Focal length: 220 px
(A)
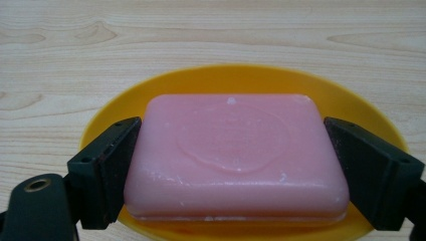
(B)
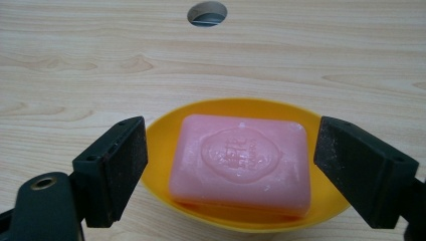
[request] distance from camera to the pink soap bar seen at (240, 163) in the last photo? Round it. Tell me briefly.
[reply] 12 cm, roughly.
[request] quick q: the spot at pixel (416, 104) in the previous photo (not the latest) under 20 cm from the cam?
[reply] yes
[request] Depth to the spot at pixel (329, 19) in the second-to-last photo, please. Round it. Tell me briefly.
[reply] The camera is 17 cm from the spot at pixel (329, 19) in the second-to-last photo.
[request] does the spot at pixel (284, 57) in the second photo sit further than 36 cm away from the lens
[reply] no
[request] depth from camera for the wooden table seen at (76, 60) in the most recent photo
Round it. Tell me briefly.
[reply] 25 cm or so.
